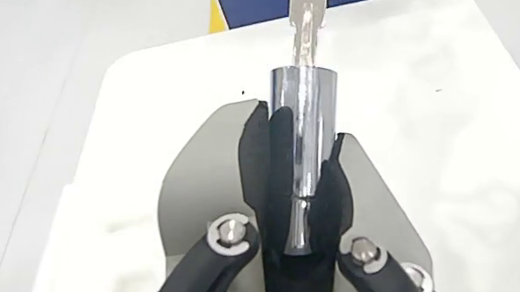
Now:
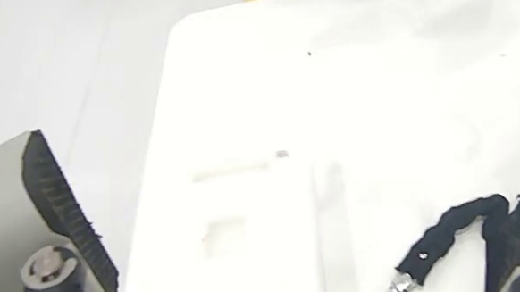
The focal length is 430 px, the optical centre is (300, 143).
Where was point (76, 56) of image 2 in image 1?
[39, 95]
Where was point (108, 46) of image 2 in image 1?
[72, 85]
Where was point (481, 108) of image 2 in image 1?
[415, 146]
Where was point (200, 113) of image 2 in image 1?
[129, 156]
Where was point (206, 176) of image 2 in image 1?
[124, 225]
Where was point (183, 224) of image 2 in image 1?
[93, 279]
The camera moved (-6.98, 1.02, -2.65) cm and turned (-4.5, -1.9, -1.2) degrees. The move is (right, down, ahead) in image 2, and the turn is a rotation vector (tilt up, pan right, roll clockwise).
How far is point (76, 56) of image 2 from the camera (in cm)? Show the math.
Same point in image 1: (39, 95)
Lens distortion: too large to triangulate
Depth ≈ 174.1 cm
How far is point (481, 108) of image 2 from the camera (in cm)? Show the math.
Same point in image 1: (415, 146)
Lens distortion: small
Corrected for the turn = (415, 146) rotated by (4.5, 1.9, 1.2) degrees = (431, 115)
Shift in x = 431 - 481 = -50 px
Pixels from centre = 431 - 300 = 131 px
Depth = (focal length * move right - pixels from centre * move ahead) / shift = (430 * (-6.98) - 131 * (-2.65)) / (-50) = (-3001.4 - (-347.15)) / (-50) = -2654.25 / (-50) = 53.1 cm
